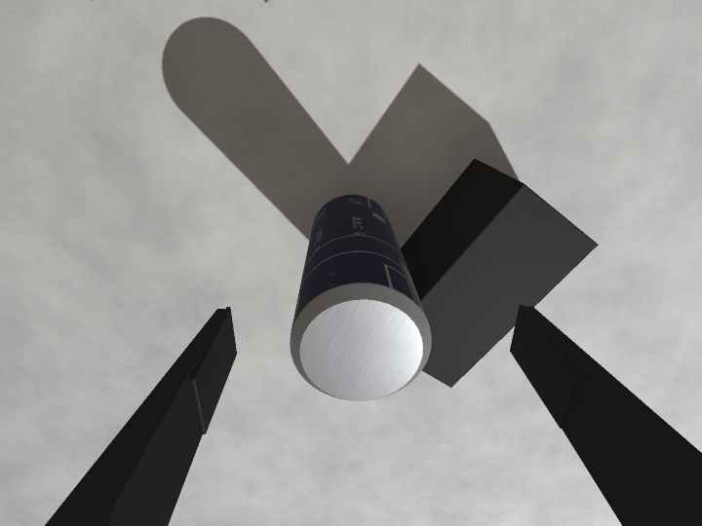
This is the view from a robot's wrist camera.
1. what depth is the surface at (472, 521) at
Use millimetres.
~395 mm
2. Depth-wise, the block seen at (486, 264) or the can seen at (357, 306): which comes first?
the can
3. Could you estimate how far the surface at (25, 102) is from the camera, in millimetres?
~226 mm
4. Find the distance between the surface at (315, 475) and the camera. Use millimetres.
~361 mm
